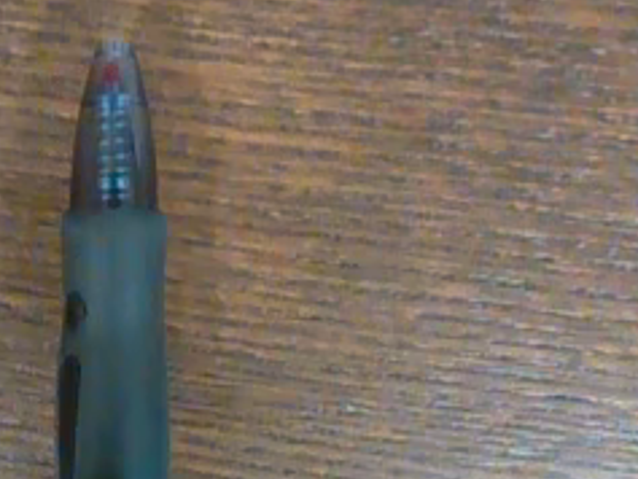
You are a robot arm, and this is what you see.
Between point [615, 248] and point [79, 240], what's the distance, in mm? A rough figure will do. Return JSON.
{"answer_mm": 59}
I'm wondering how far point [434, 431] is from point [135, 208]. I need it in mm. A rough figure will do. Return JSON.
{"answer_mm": 42}
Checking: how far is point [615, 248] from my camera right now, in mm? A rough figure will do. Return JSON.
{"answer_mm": 105}
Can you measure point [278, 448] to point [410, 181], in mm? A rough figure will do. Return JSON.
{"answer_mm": 33}
